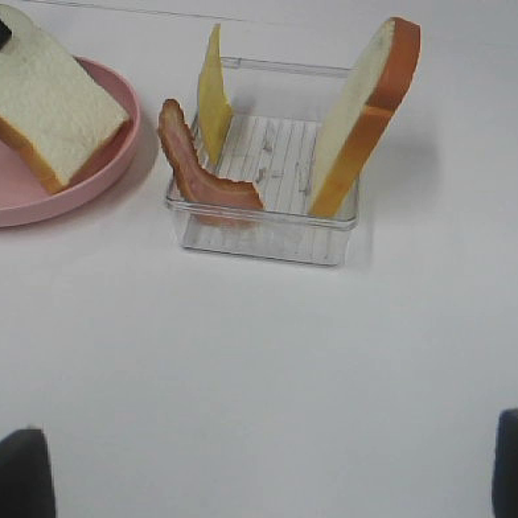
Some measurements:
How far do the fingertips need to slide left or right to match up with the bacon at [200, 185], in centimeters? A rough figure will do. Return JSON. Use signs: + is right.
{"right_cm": -4}
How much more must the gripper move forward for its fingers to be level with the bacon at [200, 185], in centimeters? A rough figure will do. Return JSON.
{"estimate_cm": 36}
